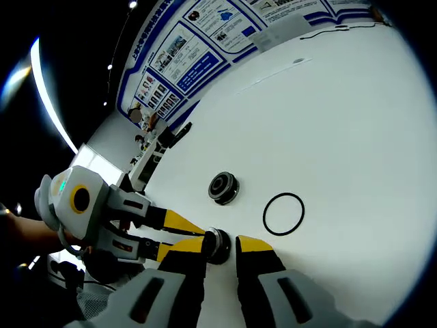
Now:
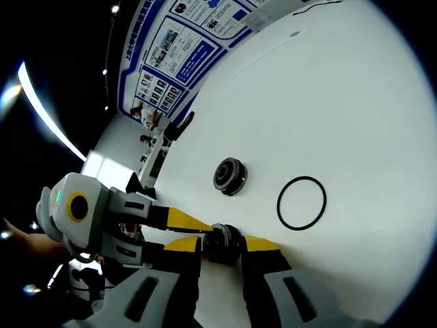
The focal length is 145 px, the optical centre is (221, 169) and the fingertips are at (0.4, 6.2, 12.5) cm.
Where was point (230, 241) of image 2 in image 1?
[221, 244]
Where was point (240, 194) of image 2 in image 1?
[231, 204]
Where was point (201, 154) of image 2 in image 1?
[196, 164]
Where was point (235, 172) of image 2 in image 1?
[229, 185]
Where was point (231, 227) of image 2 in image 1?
[222, 232]
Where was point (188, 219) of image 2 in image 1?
[183, 221]
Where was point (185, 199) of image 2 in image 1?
[177, 204]
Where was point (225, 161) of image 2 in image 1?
[221, 174]
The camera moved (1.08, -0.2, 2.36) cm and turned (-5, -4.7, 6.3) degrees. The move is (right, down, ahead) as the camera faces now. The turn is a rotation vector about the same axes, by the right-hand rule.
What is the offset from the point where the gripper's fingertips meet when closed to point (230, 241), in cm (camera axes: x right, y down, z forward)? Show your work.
Match in image 1: (221, 244)
Lens distortion: small
With the camera's turn undone = (221, 244) rotated by (5, 4.7, -6.3) degrees = (240, 228)
Parallax in y = 228 - 241 = -13 px
Pixels from centre = 228 - 169 = 59 px
Depth = (focal length * move down - pixels from centre * move ahead) / parallax = (145 * (-0.2) - 59 * 2.36) / (-13) = (-29 - 139.24) / (-13) = -168.24 / (-13) = 12.9 cm
Right of the camera: about 0.9 cm
Down from the camera: about 7.0 cm
From the fingertips = (right, down, depth) - fingertips = (0.9, 7.0, 12.9) - (0.4, 6.2, 12.5) = (0.5, 0.8, 0.4) cm
Between the fingers? yes
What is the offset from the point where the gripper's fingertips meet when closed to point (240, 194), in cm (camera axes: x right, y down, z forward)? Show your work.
Match in image 1: (231, 204)
Lens distortion: small
With the camera's turn undone = (231, 204) rotated by (5, 4.7, -6.3) degrees = (246, 189)
Parallax in x = 246 - 240 = 6 px, too small to triangulate
Estimated depth: about 16.0 cm
Right of the camera = (x - centre x) * depth / focal length = (240 - 221) * 16.0 / 145 = 2.1 cm
Down from the camera = (y - centre y) * depth / focal length = (194 - 169) * 16.0 / 145 = 2.8 cm
From the fingertips = (right, down, depth) - fingertips = (2.1, 2.8, 16.0) - (0.4, 6.2, 12.5) = (1.7, -3.4, 3.5) cm
Between the fingers? no
